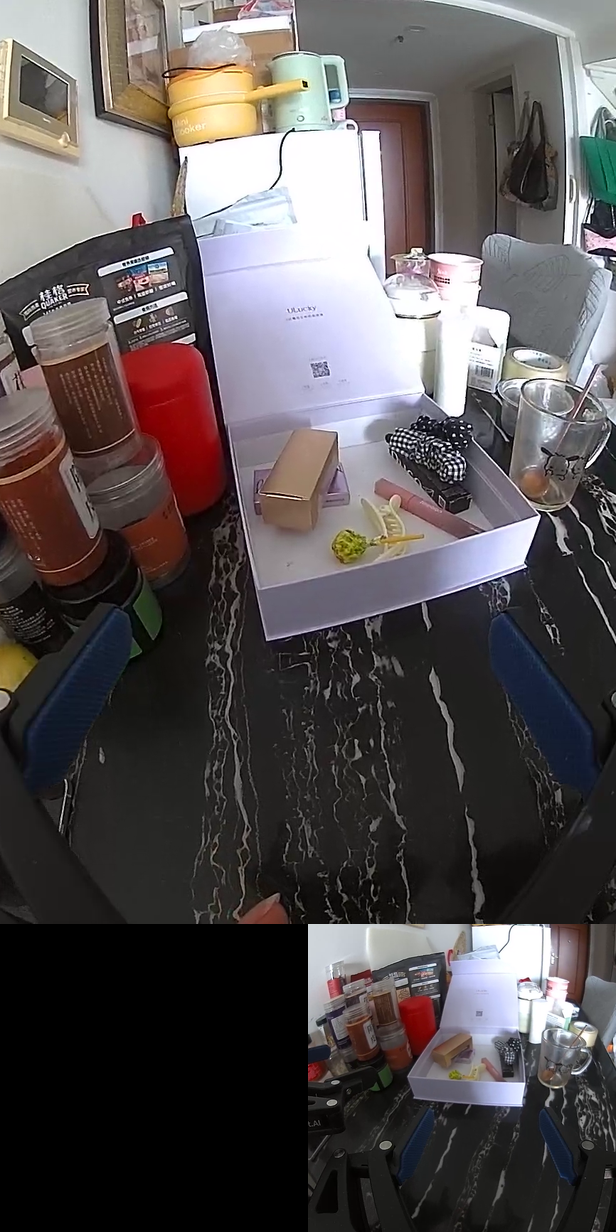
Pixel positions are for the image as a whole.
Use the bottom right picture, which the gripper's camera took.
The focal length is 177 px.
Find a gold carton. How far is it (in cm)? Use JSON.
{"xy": [452, 1049], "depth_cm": 39.2}
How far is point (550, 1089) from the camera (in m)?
0.360
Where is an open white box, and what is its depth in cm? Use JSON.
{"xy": [467, 1092], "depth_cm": 31.7}
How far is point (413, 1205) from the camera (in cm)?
16.9
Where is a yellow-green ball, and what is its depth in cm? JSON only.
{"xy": [455, 1075], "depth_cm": 36.6}
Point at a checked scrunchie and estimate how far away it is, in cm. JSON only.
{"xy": [508, 1049], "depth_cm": 39.4}
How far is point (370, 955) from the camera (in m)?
0.400
